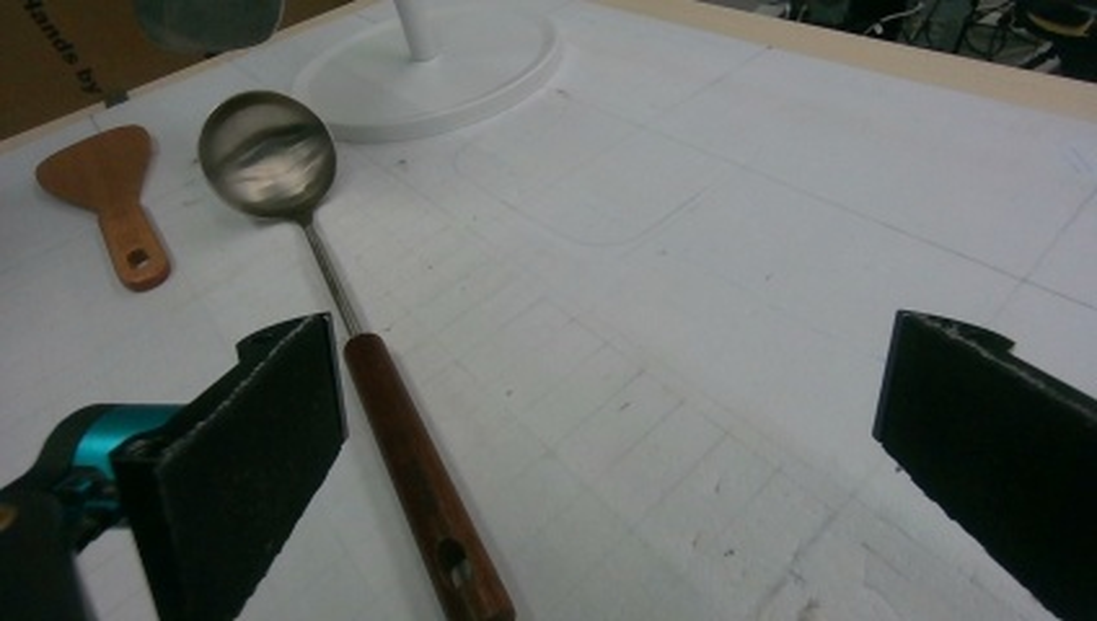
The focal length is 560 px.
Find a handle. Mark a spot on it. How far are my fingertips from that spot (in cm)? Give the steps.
Where the fingertips would meet: pixel (592, 342), depth ≈ 11.2 cm
Handle: pixel (469, 588), depth ≈ 15.2 cm
Ahead = object depth − fingertip depth = 15.2 − 11.2 = 4.0 cm
Right of the fingertips ≈ -3.0 cm
Down from the fingertips ≈ 6.9 cm
Distance = √(ahead² + right² + down²) = √(4.0² + (-3.0)² + 6.9²) = 8.5 cm
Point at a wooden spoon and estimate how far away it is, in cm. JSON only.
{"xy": [94, 174], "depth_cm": 38.3}
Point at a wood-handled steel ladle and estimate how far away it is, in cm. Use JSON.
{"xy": [265, 143], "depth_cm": 30.8}
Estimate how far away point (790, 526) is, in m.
0.168
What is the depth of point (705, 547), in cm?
16.7
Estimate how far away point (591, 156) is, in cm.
32.2
